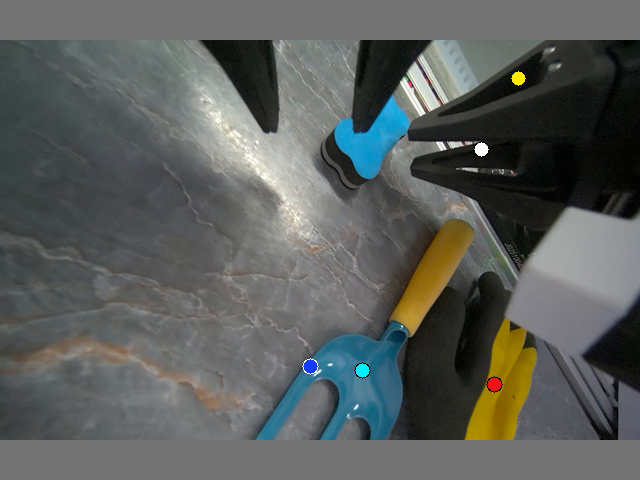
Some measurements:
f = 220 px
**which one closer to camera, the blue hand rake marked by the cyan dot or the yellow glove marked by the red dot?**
blue hand rake

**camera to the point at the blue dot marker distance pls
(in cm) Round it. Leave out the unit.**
12

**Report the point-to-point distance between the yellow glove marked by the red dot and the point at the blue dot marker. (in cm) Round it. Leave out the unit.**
14

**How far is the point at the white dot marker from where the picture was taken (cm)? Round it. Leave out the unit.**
14

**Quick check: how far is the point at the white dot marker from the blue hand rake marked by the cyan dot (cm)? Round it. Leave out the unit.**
15

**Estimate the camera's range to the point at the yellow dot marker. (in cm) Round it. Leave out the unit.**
11

